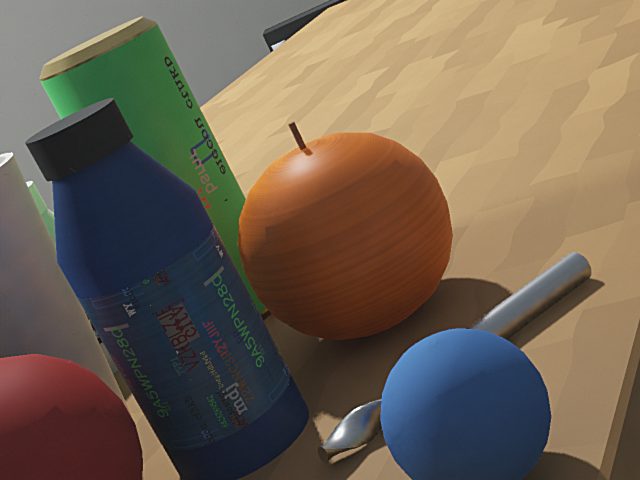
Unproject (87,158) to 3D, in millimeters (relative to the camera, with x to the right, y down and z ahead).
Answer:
(-69, -24, 323)

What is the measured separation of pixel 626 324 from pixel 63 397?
16.8 cm

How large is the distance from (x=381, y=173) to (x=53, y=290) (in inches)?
5.10

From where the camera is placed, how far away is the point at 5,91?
3584mm

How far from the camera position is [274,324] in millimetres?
456

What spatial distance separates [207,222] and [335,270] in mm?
49

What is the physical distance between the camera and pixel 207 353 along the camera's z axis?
0.335 metres

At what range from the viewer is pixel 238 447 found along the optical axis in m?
0.343

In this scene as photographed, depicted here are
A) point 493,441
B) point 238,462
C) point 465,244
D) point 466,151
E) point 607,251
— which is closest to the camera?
point 493,441

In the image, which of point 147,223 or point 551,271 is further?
point 551,271

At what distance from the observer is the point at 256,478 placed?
34.2 centimetres

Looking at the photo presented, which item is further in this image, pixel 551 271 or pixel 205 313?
pixel 551 271

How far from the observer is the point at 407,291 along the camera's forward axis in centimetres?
37.4

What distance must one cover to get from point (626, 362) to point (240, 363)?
11.6 cm

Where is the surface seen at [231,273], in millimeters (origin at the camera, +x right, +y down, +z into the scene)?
(-28, 11, 345)

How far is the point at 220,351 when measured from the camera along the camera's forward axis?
1.104ft

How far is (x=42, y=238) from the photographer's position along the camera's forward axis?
0.402 meters
